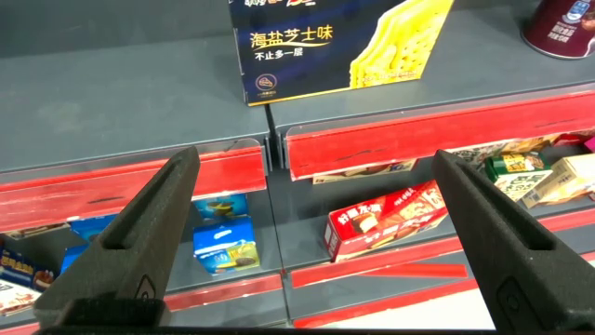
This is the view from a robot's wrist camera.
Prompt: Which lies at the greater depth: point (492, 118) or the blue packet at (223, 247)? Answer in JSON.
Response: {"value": "blue packet at (223, 247)"}

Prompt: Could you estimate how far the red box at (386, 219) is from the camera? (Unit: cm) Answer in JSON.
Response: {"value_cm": 52.4}

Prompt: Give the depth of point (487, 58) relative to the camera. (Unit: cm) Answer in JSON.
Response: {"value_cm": 29.6}

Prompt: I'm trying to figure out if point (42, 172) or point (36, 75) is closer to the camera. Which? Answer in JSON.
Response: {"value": "point (42, 172)"}

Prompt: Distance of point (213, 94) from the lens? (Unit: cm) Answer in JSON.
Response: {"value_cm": 26.9}

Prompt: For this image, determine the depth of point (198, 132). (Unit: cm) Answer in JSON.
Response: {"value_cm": 24.5}

